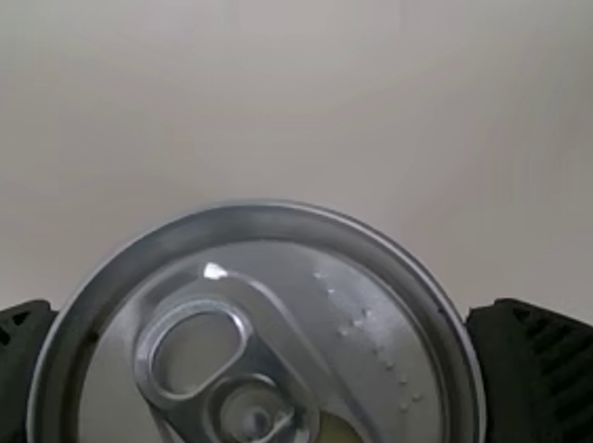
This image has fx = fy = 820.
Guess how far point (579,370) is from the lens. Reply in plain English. The camera sees point (579,370) at a depth of 4.0 inches.
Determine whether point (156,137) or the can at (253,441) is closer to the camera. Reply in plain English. Checking point (156,137) against the can at (253,441), the one with less depth is the can at (253,441).
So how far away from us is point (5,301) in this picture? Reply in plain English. In this image, the depth of point (5,301) is roughly 10.8 inches.
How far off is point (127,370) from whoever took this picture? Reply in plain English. Measured from the camera, point (127,370) is 4.2 inches away.
